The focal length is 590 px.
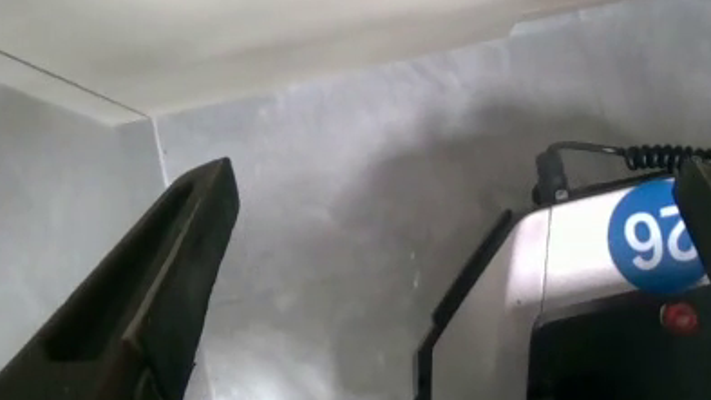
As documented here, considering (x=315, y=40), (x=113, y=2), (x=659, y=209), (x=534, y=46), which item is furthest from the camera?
(x=534, y=46)

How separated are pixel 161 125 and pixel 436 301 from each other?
1.244 feet

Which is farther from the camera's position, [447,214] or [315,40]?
[447,214]

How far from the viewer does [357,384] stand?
2.330 feet

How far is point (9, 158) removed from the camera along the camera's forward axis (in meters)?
0.454

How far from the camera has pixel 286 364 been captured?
0.719m

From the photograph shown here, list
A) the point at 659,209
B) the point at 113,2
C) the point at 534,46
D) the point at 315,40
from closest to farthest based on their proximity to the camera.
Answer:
the point at 113,2 → the point at 659,209 → the point at 315,40 → the point at 534,46

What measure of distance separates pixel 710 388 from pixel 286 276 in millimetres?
456

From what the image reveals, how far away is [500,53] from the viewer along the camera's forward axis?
0.681 meters

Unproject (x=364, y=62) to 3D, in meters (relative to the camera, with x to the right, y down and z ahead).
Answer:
(0.011, -0.151, 0.658)

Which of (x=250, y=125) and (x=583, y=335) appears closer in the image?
(x=583, y=335)

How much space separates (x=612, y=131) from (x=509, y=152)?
0.421 ft

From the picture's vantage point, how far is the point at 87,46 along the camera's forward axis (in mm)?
463

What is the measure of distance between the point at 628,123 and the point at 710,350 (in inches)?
12.14

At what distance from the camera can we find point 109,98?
0.576 metres

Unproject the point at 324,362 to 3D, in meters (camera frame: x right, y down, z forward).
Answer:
(-0.035, 0.193, 0.713)

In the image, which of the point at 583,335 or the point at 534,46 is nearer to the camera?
the point at 583,335

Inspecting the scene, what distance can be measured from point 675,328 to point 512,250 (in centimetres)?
15.3

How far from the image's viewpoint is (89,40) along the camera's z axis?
45.3 cm

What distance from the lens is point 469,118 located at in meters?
0.699

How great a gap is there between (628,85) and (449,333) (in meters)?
0.396

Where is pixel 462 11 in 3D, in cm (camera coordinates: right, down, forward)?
(10.4, -18.2, 57.1)

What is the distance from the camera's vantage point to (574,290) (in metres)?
0.486
